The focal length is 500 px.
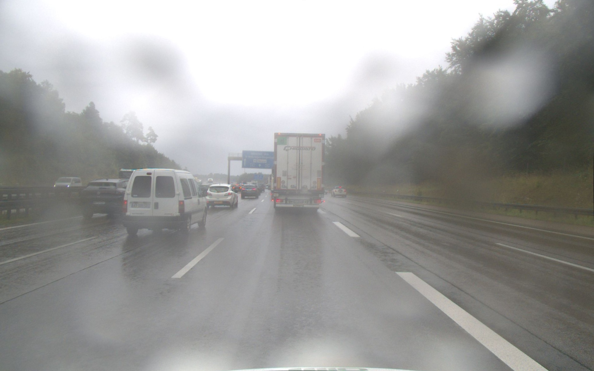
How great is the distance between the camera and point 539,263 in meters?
10.3

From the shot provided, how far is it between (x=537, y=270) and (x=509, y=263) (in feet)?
3.10

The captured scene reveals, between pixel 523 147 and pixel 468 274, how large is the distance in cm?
4263

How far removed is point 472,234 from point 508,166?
3555 centimetres

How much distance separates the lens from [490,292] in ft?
24.2

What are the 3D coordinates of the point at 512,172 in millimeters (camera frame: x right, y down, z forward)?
(19630, -845, 46538)

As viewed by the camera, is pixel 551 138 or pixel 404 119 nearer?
pixel 551 138

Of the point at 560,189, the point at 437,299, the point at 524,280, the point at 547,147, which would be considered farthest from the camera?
the point at 547,147

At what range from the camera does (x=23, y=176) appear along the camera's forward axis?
77.5 metres

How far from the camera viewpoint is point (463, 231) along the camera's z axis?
17.6 m

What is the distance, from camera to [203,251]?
11.4m

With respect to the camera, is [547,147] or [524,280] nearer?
[524,280]

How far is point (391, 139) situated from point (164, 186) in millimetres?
66106

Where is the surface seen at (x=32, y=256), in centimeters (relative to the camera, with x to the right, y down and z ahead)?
(-548, 144, 1016)

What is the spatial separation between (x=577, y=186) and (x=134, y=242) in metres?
25.8

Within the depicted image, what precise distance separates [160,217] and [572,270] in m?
10.00

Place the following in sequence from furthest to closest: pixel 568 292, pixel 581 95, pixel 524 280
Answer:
pixel 581 95, pixel 524 280, pixel 568 292

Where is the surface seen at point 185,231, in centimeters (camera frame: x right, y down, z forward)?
(-322, 130, 1382)

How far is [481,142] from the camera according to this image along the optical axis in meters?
59.5

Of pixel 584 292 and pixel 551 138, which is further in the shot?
pixel 551 138

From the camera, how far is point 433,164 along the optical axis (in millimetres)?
78214

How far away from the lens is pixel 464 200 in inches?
1589

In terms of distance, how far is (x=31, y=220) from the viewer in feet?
65.4
